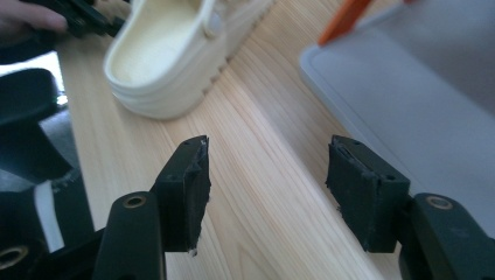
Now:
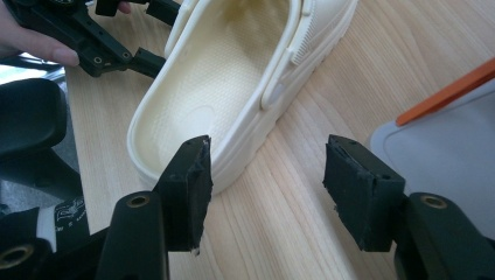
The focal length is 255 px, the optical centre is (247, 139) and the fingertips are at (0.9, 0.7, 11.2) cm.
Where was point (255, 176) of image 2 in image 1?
[214, 104]
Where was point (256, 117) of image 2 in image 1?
[202, 43]
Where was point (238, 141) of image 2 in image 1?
[187, 61]
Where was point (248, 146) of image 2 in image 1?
[199, 71]
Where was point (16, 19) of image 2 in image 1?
out of view
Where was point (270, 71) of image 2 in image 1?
[206, 3]
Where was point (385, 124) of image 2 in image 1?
[311, 48]
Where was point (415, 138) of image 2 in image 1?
[337, 55]
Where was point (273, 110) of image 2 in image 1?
[220, 43]
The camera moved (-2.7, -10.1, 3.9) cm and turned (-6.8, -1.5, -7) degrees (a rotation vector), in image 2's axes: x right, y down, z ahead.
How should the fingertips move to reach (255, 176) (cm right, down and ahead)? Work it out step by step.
Same point in image 1: (214, 104)
Lens distortion: small
Corrected for the turn = (214, 104) rotated by (6.8, 1.5, 7) degrees = (227, 69)
Disparity in y = 69 − 176 = -107 px
Pixels from centre = 69 − 139 = -70 px
Depth = (focal length × move down − pixels from centre × move ahead) ÷ disparity = (255 × (-10.1) − (-70) × 3.9) ÷ (-107) = (-2575.5 − (-273)) ÷ (-107) = -2302.5 ÷ (-107) = 21.5 cm
Right of the camera = (x − centre x) × depth ÷ focal length = (255 − 247) × 21.5 ÷ 255 = 0.7 cm
Down from the camera = (y − centre y) × depth ÷ focal length = (176 − 139) × 21.5 ÷ 255 = 3.1 cm
From the fingertips = (right, down, depth) − fingertips = (0.7, 3.1, 21.5) − (0.9, 0.7, 11.2) = (-0.2, 2.4, 10.3) cm
Is that point where the fingertips would close? no
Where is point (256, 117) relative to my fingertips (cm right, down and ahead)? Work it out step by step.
Same point in image 1: (202, 43)
Lens distortion: small
Corrected for the turn = (202, 43) rotated by (6.8, 1.5, 7) degrees = (221, 2)
Disparity in y = 2 − 117 = -115 px
Pixels from centre = 2 − 139 = -137 px
Depth = (focal length × move down − pixels from centre × move ahead) ÷ disparity = (255 × (-10.1) − (-137) × 3.9) ÷ (-115) = (-2575.5 − (-534.3)) ÷ (-115) = -2041.2 ÷ (-115) = 17.7 cm
Right of the camera = (x − centre x) × depth ÷ focal length = (256 − 247) × 17.7 ÷ 255 = 0.6 cm
Down from the camera = (y − centre y) × depth ÷ focal length = (117 − 139) × 17.7 ÷ 255 = -1.5 cm
From the fingertips = (right, down, depth) − fingertips = (0.6, -1.5, 17.7) − (0.9, 0.7, 11.2) = (-0.3, -2.2, 6.5) cm
Is that point where the fingertips would close? no
